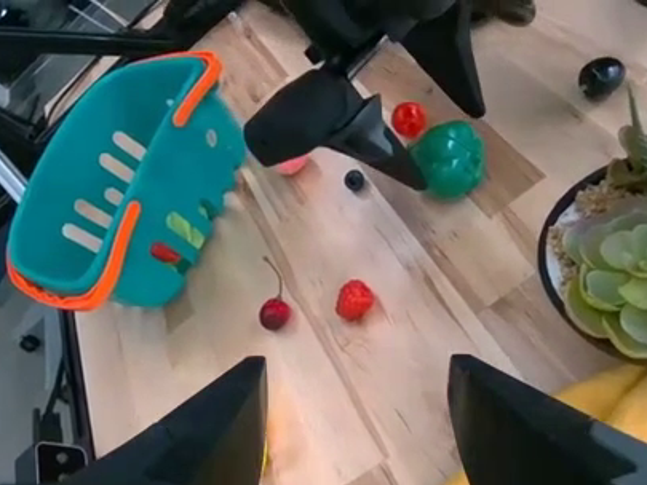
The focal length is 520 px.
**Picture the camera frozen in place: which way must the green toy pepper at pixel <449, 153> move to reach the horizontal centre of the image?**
left

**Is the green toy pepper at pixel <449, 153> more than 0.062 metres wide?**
nope

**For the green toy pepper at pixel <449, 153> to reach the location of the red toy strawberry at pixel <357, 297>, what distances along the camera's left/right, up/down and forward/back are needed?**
0.057 metres left, 0.090 metres down and 0.019 metres forward

